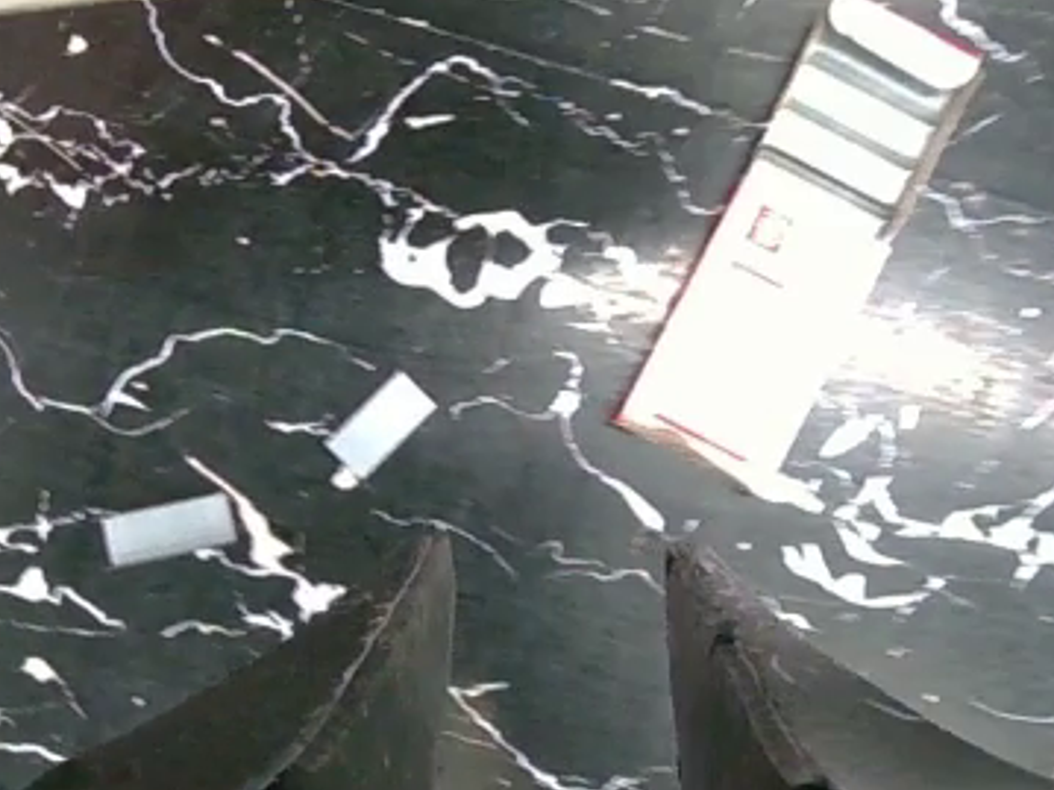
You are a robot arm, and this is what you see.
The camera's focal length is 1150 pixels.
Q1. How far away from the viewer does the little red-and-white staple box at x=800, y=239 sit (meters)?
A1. Roughly 0.275m

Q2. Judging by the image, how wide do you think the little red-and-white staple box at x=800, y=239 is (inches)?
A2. Roughly 1.6in

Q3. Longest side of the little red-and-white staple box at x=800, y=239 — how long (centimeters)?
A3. Roughly 11.7cm

